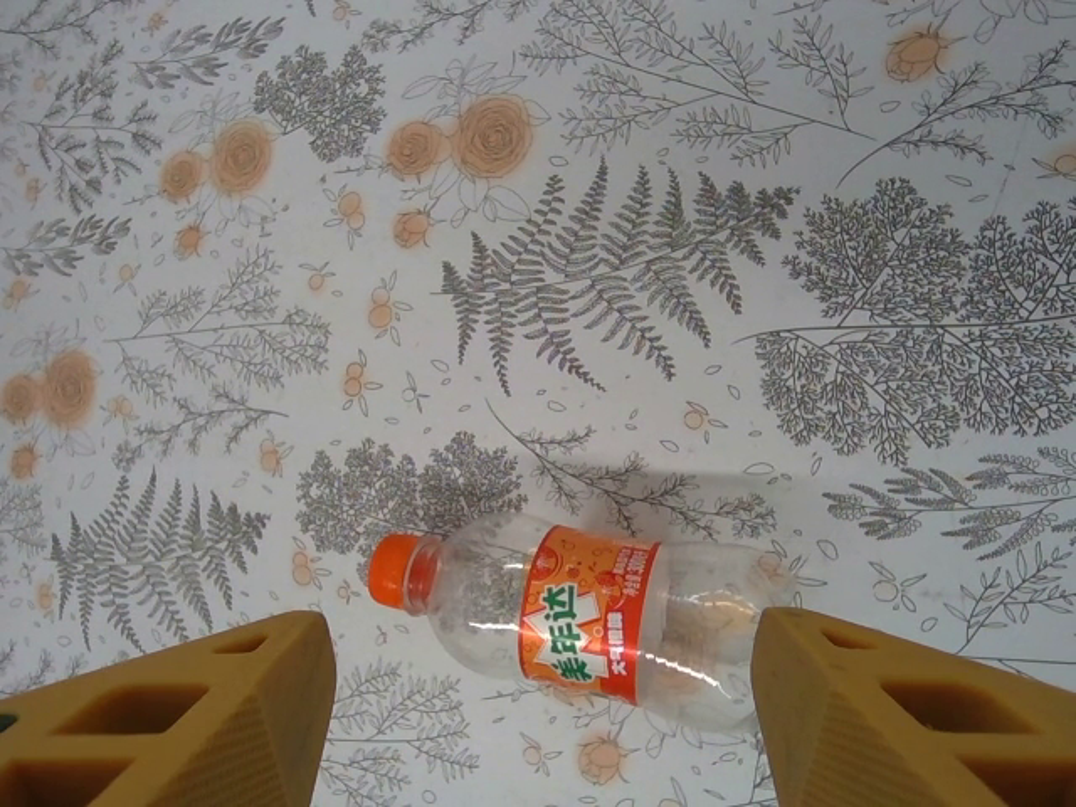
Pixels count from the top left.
(1) If you average the pixel positions of the orange-capped bottle at 641,622 and the cap at 390,562, is the result to the right or left of the cap at 390,562?
[A] left
[B] right
Solution: B
(2) If paper is unrolled rightward across the image from beyond both, which of the cap at 390,562 or the orange-capped bottle at 641,622 vanishes under it second?
[A] the orange-capped bottle
[B] the cap
Solution: A
